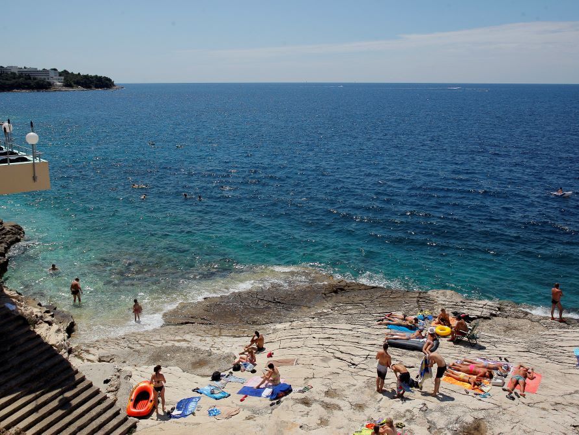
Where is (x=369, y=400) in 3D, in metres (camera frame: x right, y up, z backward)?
(2.67, -6.09, -15.22)

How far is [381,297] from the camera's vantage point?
2573 centimetres

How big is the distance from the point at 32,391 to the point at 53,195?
36798 mm

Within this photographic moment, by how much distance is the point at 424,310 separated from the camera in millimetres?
23936

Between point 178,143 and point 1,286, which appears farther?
point 178,143

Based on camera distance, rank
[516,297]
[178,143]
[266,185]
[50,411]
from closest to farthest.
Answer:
[50,411] → [516,297] → [266,185] → [178,143]

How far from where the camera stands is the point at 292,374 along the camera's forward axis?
1752 centimetres

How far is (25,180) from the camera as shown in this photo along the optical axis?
16259 millimetres

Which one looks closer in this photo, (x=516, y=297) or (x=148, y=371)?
(x=148, y=371)

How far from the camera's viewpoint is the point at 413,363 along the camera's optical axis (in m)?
17.7

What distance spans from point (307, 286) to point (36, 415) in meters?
16.5

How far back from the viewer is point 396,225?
125ft

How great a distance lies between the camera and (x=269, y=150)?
72.9 meters

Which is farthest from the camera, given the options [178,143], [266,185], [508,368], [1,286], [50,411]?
[178,143]

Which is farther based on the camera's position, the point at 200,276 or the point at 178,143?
the point at 178,143

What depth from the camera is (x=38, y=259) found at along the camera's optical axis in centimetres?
3108

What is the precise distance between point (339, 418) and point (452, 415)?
3463 millimetres

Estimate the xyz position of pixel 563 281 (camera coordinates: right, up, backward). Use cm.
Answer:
(1706, -397, -2834)

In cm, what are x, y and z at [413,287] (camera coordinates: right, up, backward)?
(757, -424, -2781)

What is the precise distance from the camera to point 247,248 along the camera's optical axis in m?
33.5

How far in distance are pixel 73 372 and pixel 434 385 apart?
39.9 ft

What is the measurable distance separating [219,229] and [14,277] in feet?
48.1

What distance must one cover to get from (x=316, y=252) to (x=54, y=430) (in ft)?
71.1
